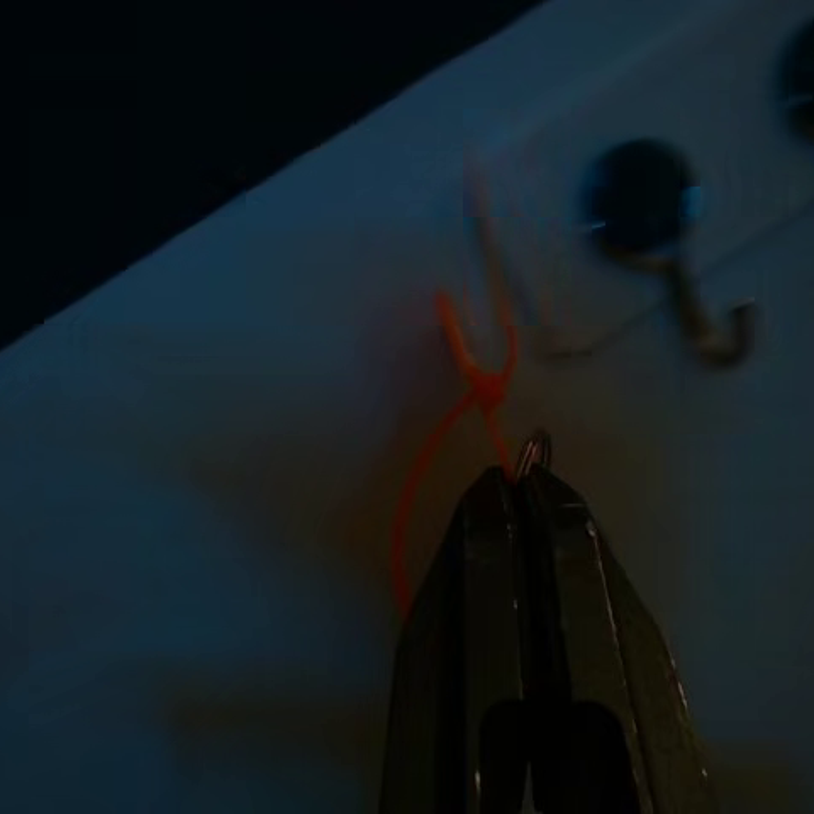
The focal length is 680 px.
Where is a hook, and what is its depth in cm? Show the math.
Location: (641, 199)
Edges: (614, 147), (723, 366)
Size in the image = sqrt((723 - 614)^2 + (366 - 147)^2) = 245 px
Actual size: about 4.5 cm
Depth = focal length * actual size / size in the image = 680 * 4.5 / 245 = 12.5 cm
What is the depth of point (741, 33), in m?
0.118
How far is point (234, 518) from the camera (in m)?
0.120
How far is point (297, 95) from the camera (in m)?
0.115
